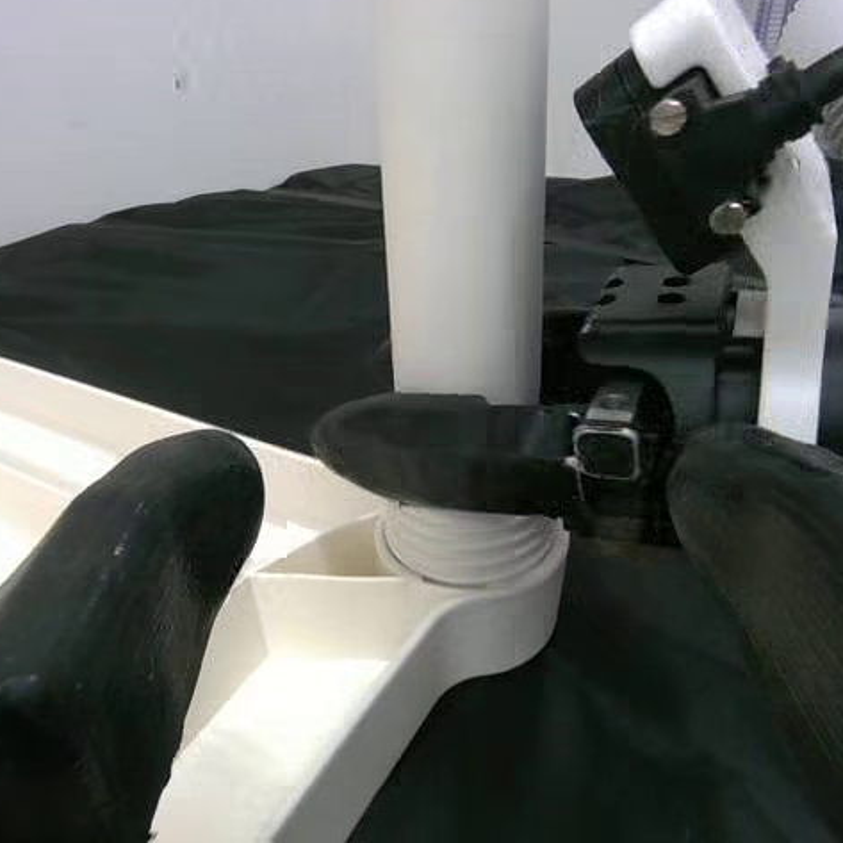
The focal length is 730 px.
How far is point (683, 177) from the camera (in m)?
0.125
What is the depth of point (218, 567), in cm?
8.5
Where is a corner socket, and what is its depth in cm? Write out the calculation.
Location: (480, 556)
Edge pixels: (375, 539), (563, 559)
Apparent size = sqrt((563 - 375)^2 + (559 - 539)^2) = 189 px
Physical size: about 4.8 cm
Distance = focal length * physical size / apparent size = 730 * 4.8 / 189 = 18.5 cm
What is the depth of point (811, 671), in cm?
7.0
